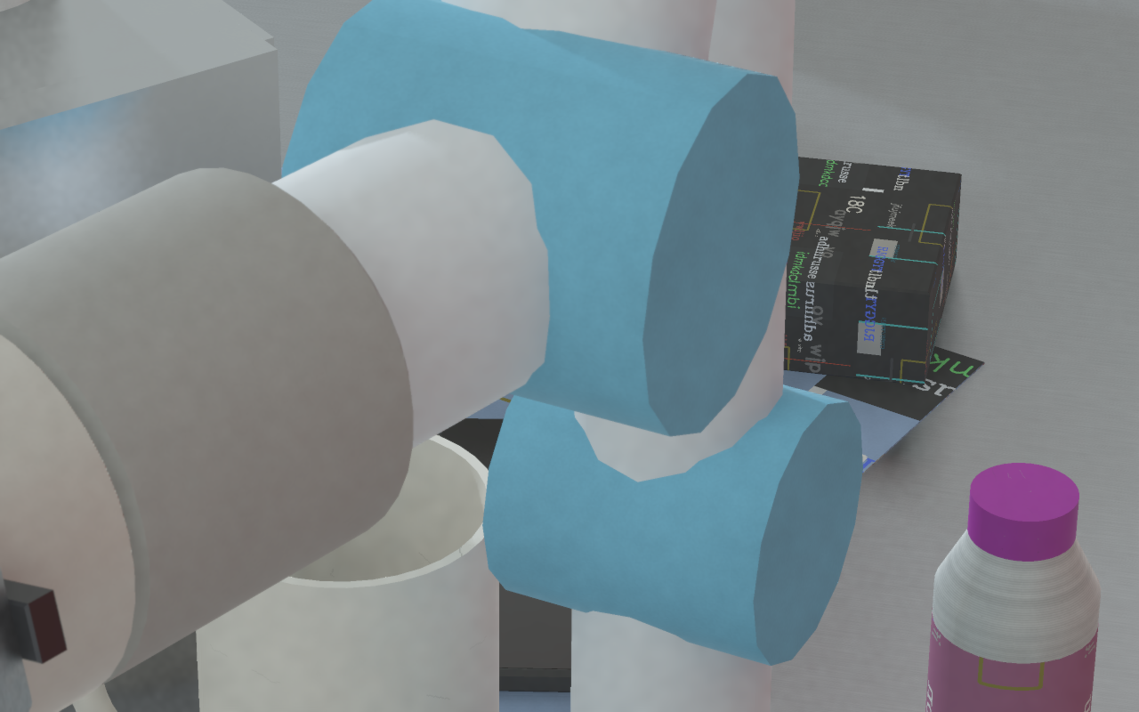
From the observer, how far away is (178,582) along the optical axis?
0.636 metres

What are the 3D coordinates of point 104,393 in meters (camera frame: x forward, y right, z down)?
(0.626, -0.072, 0.006)

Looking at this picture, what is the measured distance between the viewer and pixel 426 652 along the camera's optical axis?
1080 millimetres

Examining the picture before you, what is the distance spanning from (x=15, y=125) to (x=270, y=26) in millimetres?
535

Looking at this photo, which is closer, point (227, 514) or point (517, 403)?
point (227, 514)

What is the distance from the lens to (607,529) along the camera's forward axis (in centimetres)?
98.1

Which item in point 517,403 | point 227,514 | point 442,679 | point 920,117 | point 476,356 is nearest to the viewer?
point 227,514

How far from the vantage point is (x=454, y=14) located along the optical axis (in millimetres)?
733

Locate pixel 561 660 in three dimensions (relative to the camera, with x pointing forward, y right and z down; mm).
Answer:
(1206, -2, 91)

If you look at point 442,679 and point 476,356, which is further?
point 442,679

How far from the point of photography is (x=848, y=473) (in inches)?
39.80

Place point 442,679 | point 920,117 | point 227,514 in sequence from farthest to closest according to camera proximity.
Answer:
point 920,117, point 442,679, point 227,514

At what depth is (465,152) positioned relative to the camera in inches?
27.68

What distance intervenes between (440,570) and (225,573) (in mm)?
424

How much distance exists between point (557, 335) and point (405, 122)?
47mm

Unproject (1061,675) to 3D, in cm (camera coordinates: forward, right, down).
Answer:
(112.3, 13.6, 8.8)

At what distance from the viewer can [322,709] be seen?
1.081 m

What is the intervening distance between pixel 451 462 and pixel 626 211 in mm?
430

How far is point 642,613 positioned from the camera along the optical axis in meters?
0.990

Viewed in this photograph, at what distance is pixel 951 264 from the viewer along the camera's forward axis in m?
1.413

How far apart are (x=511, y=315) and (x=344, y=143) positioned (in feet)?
0.155

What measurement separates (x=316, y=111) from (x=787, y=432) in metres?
0.277

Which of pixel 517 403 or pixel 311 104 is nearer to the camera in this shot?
pixel 311 104
